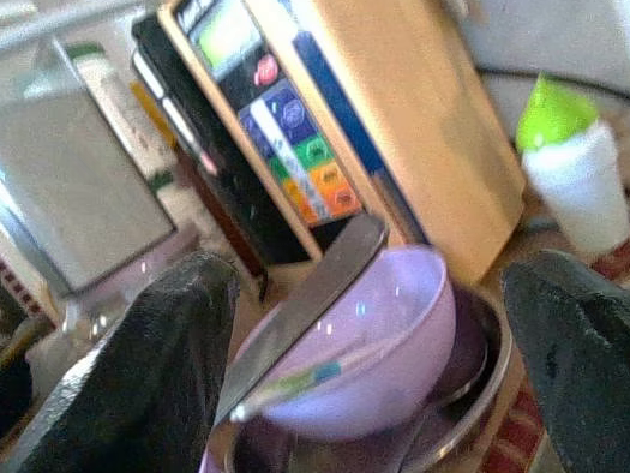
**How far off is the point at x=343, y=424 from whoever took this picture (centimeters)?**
23.6 centimetres

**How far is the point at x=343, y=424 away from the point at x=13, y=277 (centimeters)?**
77.4 centimetres

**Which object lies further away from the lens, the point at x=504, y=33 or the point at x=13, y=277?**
the point at x=13, y=277

